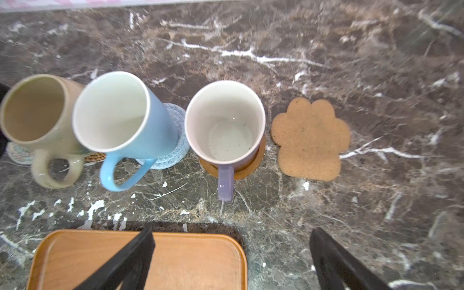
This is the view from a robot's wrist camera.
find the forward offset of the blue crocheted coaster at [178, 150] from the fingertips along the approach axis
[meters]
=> 0.170 meters more.
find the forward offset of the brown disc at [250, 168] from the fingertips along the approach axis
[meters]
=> 0.140 meters more.
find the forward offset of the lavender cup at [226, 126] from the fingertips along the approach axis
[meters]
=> 0.188 meters more.
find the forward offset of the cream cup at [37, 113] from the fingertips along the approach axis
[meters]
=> 0.159 meters more.
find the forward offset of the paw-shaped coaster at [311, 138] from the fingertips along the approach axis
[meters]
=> 0.165 meters more.
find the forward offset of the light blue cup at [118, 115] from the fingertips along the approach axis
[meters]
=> 0.149 meters more.
